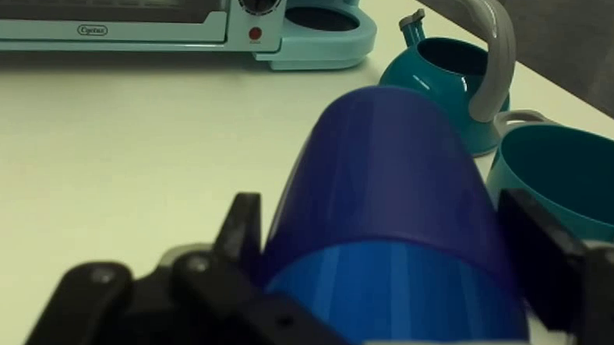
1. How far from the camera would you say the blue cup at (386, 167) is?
approximately 6.0 inches
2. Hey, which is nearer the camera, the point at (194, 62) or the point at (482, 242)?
the point at (482, 242)
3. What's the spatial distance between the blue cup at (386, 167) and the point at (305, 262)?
approximately 1.4 inches
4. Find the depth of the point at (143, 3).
approximately 20.0 inches
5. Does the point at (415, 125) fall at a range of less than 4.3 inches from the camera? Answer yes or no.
no
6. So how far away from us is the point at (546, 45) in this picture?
approximately 39.1 inches
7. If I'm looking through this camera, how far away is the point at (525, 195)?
approximately 6.3 inches
